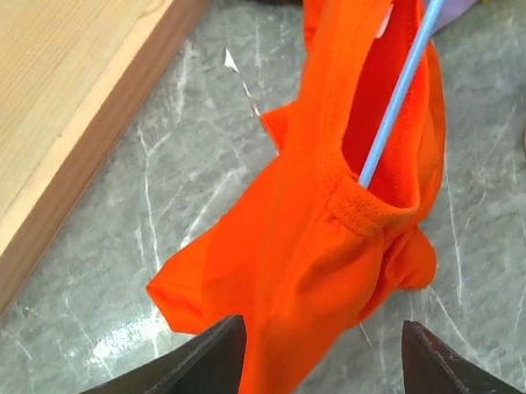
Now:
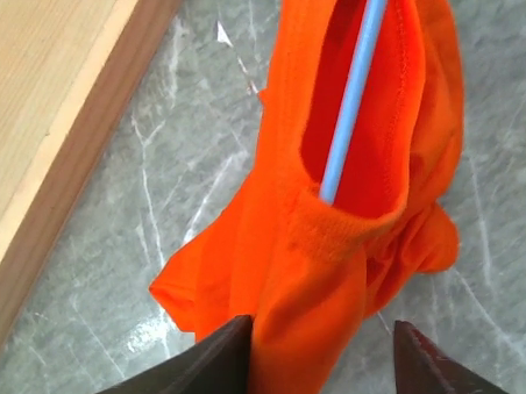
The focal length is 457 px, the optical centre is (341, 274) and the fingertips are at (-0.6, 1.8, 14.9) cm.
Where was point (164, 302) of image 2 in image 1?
[159, 301]
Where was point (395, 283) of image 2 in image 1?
[380, 293]
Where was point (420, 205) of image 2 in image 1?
[409, 223]
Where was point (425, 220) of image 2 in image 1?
[408, 240]
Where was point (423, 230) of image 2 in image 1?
[406, 249]
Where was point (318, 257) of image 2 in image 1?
[352, 229]
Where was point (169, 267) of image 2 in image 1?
[166, 268]
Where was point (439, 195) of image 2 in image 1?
[421, 219]
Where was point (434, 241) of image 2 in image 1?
[415, 260]
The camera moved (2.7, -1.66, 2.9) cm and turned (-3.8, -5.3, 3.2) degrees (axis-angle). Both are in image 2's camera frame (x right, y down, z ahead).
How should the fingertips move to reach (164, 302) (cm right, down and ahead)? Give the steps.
Same point in image 1: (159, 301)
Lens distortion: small
Without the rotation = (159, 301) rotated by (3.8, 5.3, -3.2) degrees = (208, 279)
Parallax in x = 208 − 164 = 44 px
Pixels from centre = 208 − 341 = -133 px
Depth = (focal length × move right − pixels from centre × move ahead) / parallax = (457 × 2.7 − (-133) × 2.9) / 44 = (1233.9 − (-385.7)) / 44 = 1619.6 / 44 = 36.8 cm
Right of the camera = (x − centre x) × depth / focal length = (164 − 341) × 36.8 / 457 = -14.3 cm
Down from the camera = (y − centre y) × depth / focal length = (302 − 274) × 36.8 / 457 = 2.3 cm
Offset = (right, down, depth) − fingertips = (-14.3, 2.3, 36.8) − (-0.6, 1.8, 14.9) = (-13.7, 0.5, 21.9) cm
Between the fingers? no
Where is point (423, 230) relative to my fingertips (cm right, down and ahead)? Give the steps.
Same point in image 1: (406, 249)
Lens distortion: small
Without the rotation = (406, 249) rotated by (3.8, 5.3, -3.2) degrees = (448, 213)
Parallax in x = 448 − 423 = 25 px
Pixels from centre = 448 − 341 = 107 px
Depth = (focal length × move right − pixels from centre × move ahead) / parallax = (457 × 2.7 − 107 × 2.9) / 25 = (1233.9 − 310.3) / 25 = 923.6 / 25 = 36.9 cm
Right of the camera = (x − centre x) × depth / focal length = (423 − 341) × 36.9 / 457 = 6.6 cm
Down from the camera = (y − centre y) × depth / focal length = (230 − 274) × 36.9 / 457 = -3.6 cm
Offset = (right, down, depth) − fingertips = (6.6, -3.6, 36.9) − (-0.6, 1.8, 14.9) = (7.2, -5.4, 22.0) cm
Between the fingers? no
